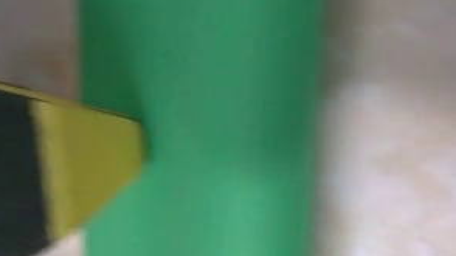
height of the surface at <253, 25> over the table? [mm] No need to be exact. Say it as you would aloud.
Eighteen millimetres
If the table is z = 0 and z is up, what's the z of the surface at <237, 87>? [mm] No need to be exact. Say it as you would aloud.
Eighteen millimetres
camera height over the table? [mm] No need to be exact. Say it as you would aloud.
One hundred forty-six millimetres
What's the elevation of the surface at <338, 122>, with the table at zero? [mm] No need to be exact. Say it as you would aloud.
Zero millimetres
